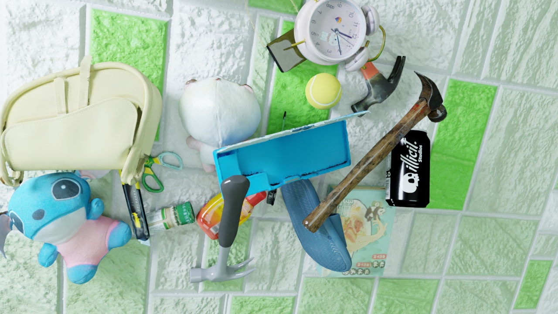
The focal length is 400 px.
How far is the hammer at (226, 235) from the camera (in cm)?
69.7
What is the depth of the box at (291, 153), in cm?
65.3
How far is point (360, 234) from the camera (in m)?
0.81
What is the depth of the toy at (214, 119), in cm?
68.7
